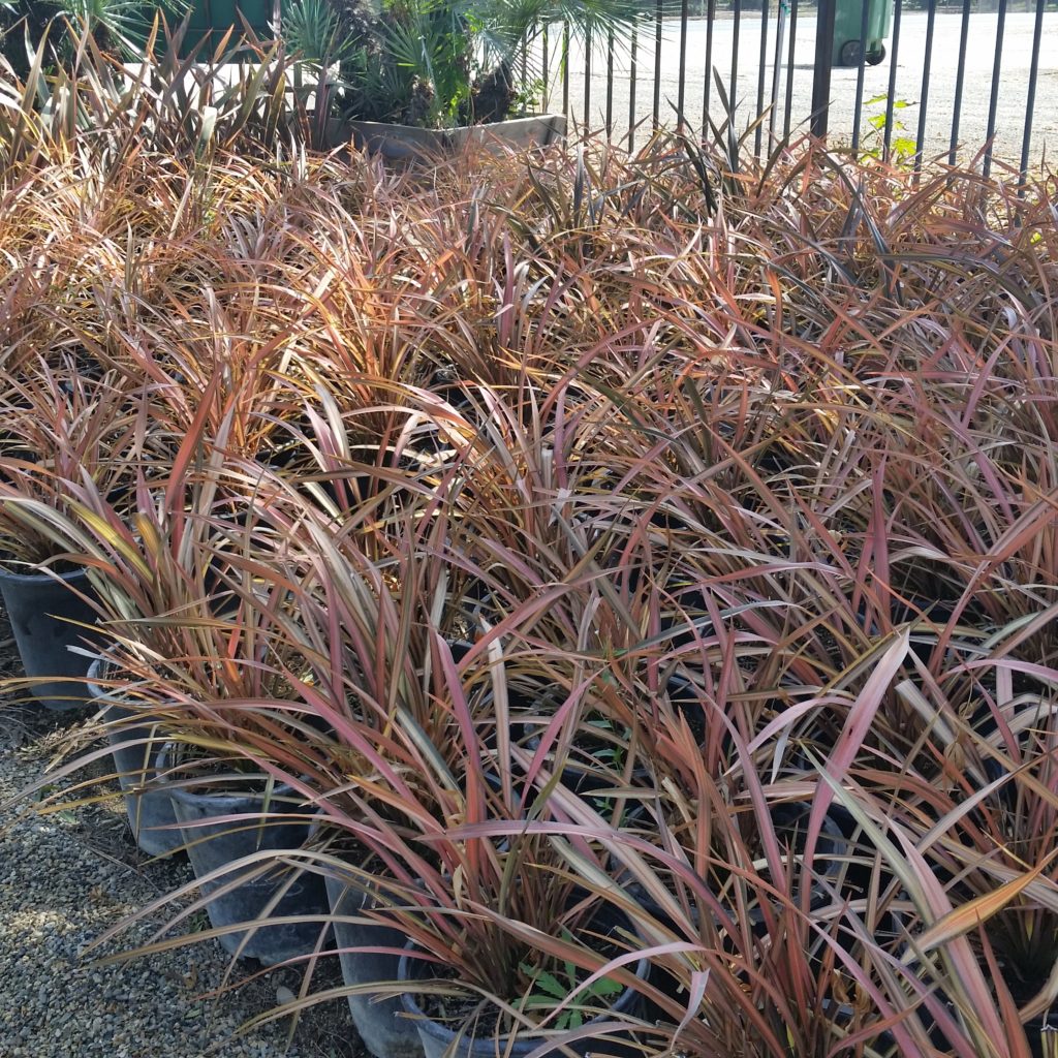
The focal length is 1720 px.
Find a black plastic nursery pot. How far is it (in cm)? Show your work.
Position in the image: (259, 887)
Opposite edges: (170, 743), (300, 955)
Apparent size = sqrt((300 - 170)^2 + (955 - 743)^2) = 249 px
Actual size: about 31.0 cm
Distance from the camera = focal length * actual size / apparent size = 1720 * 31.0 / 249 = 214.1 cm
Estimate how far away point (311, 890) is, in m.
2.16
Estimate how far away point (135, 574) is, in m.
2.27
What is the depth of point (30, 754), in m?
2.49
